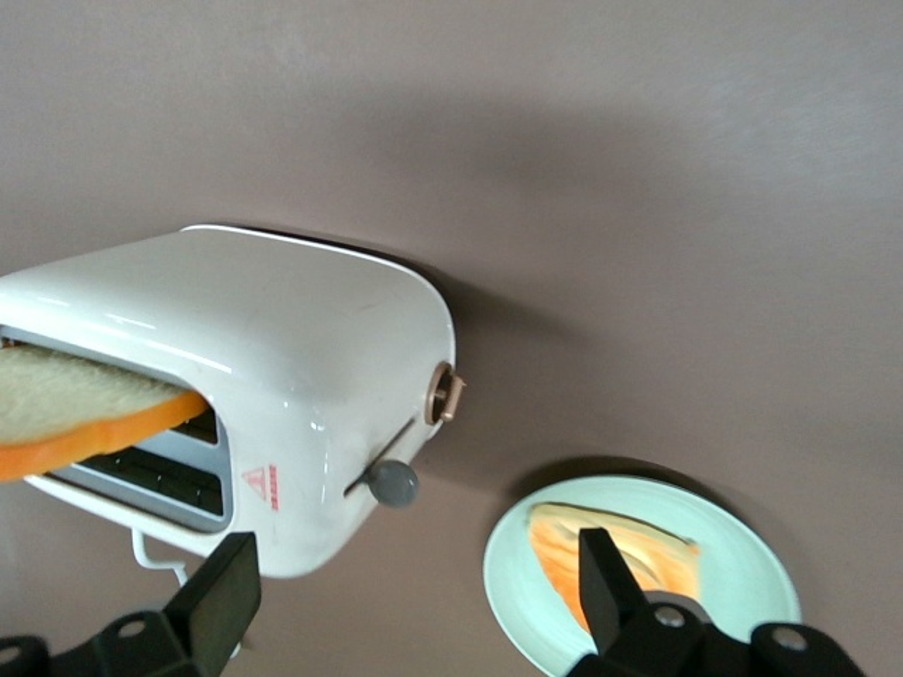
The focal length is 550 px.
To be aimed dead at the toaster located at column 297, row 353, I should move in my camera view up.
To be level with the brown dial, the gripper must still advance seven inches.
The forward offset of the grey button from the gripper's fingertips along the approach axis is four inches.
